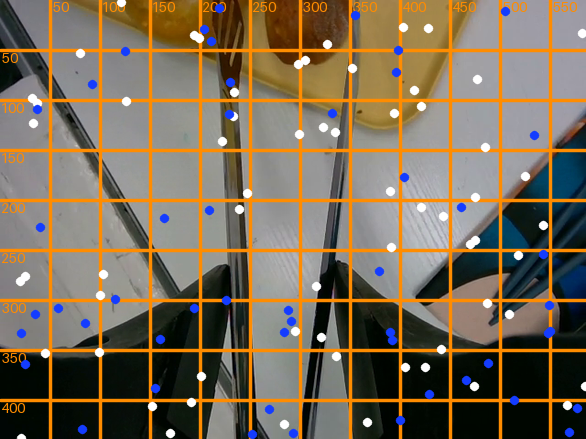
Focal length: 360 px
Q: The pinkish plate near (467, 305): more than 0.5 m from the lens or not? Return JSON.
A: {"estimate": false}
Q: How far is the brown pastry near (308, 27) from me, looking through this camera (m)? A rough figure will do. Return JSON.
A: {"estimate_m": 0.24}
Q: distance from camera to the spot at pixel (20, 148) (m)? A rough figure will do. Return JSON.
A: {"estimate_m": 0.31}
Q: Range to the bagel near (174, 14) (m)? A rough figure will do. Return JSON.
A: {"estimate_m": 0.23}
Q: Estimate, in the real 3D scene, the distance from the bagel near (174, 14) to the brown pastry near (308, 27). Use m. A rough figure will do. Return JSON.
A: {"estimate_m": 0.09}
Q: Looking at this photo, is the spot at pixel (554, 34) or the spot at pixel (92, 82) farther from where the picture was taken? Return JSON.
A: {"estimate": "spot at pixel (92, 82)"}
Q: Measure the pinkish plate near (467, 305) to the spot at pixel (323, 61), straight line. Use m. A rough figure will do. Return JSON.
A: {"estimate_m": 0.22}
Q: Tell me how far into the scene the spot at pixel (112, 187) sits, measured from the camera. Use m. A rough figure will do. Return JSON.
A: {"estimate_m": 0.31}
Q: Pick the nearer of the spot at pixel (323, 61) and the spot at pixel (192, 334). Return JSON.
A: {"estimate": "spot at pixel (192, 334)"}
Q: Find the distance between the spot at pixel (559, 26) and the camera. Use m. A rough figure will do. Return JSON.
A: {"estimate_m": 0.24}
